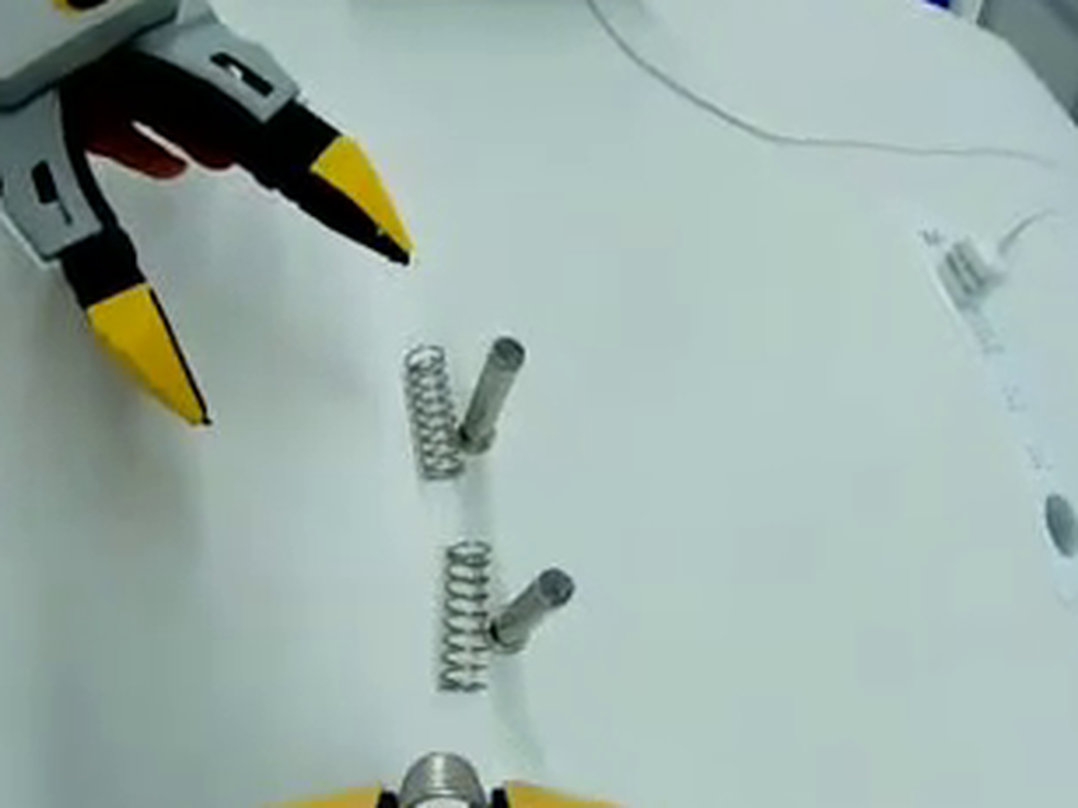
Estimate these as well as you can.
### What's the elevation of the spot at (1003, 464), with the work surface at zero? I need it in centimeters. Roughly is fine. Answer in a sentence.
Its height is 0cm.

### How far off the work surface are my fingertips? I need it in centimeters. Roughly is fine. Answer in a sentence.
The tips are 11cm up.

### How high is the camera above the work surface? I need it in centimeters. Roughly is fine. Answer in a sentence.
It's 25cm up.

